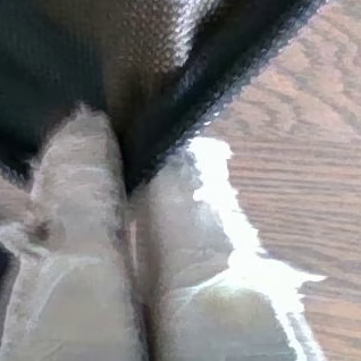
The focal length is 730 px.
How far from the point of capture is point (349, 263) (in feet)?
1.421

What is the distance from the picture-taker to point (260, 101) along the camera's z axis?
0.359 m

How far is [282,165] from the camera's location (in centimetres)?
38.5

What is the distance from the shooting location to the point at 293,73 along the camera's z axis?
1.131 ft

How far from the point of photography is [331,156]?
377 mm

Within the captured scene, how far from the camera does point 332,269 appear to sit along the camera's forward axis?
43.9cm

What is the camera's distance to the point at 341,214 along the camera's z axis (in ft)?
1.330

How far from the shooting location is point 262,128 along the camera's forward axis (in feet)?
1.215

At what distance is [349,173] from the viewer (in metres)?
0.384
